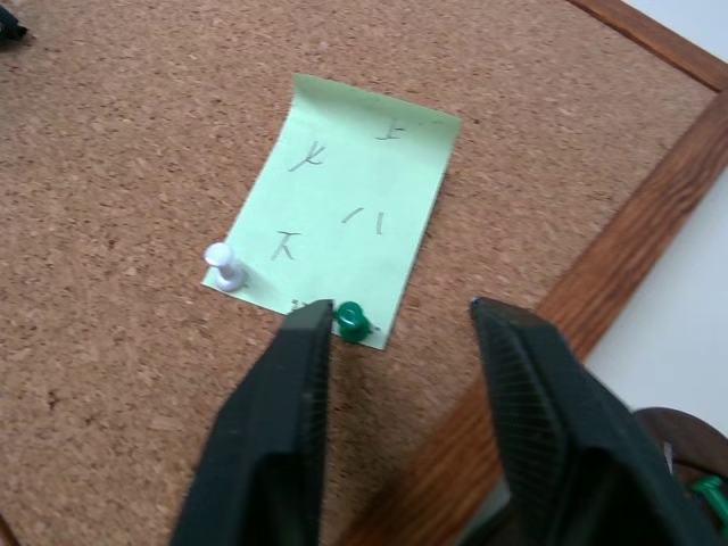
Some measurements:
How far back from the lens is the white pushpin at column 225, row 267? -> It's 10.9cm away.
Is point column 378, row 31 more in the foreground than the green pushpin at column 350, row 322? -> no
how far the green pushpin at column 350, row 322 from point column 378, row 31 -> I get 12.3cm.
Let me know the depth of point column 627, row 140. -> Depth: 15.9cm.
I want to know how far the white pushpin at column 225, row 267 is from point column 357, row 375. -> Around 4.2cm, point to point.
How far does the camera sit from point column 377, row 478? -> About 10.1cm.
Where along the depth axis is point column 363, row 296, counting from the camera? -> Somewhere near 12.0cm.
